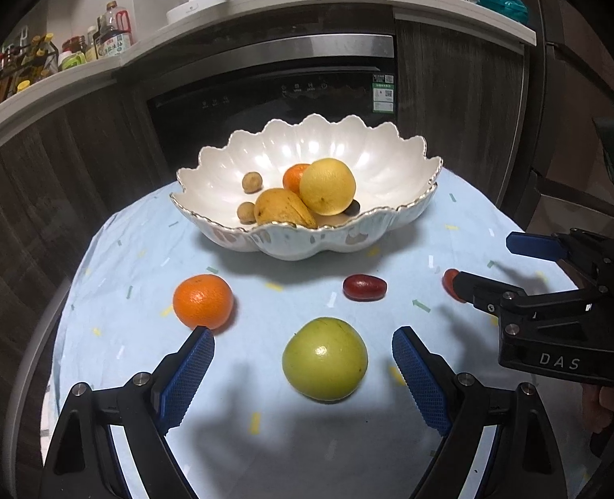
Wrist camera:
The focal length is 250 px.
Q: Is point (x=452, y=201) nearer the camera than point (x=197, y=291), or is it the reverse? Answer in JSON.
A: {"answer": "point (x=197, y=291)"}
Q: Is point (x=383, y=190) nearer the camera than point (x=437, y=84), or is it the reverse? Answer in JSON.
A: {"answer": "point (x=383, y=190)"}
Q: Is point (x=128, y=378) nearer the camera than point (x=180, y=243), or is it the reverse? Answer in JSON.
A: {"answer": "point (x=128, y=378)"}
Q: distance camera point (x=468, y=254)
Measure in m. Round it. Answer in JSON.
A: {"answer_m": 0.20}
